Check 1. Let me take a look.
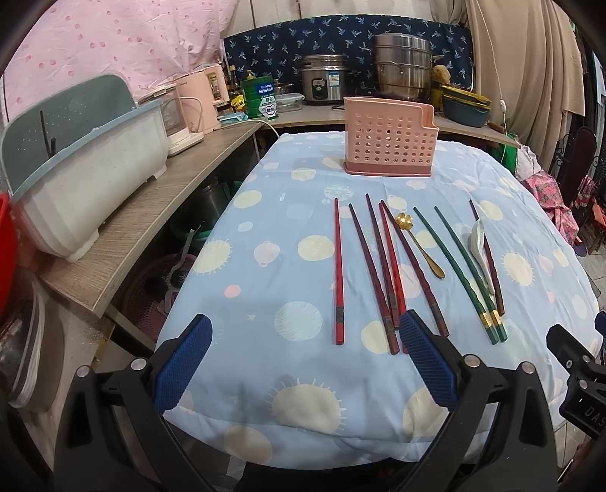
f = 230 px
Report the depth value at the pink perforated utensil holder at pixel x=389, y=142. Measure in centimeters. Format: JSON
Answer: {"estimate_cm": 38.0}
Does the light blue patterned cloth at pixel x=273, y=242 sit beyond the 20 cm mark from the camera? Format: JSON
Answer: {"estimate": true}
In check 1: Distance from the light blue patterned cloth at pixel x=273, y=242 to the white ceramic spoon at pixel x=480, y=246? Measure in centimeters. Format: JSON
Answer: {"estimate_cm": 30.1}
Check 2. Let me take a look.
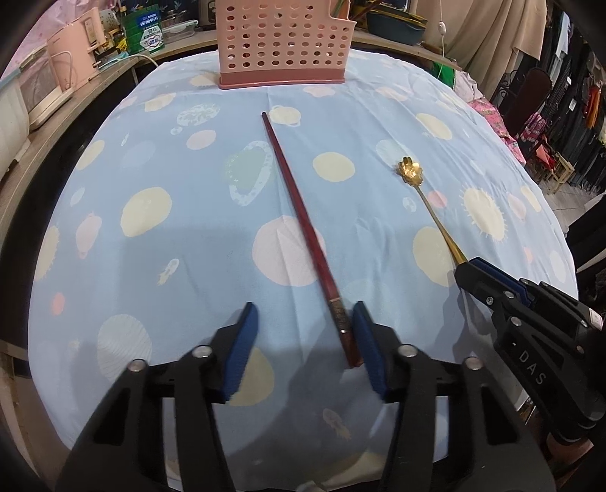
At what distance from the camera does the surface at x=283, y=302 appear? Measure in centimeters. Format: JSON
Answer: {"estimate_cm": 12.8}
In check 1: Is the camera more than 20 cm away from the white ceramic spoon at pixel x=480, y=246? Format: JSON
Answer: {"estimate": true}
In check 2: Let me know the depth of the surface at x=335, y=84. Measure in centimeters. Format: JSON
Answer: {"estimate_cm": 26.9}
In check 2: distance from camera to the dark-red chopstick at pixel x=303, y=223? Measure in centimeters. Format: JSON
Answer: {"estimate_cm": 15.4}
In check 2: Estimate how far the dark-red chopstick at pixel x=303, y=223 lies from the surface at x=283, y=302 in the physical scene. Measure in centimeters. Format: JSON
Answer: {"estimate_cm": 5.4}
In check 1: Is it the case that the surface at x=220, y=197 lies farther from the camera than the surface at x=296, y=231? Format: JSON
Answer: {"estimate": true}
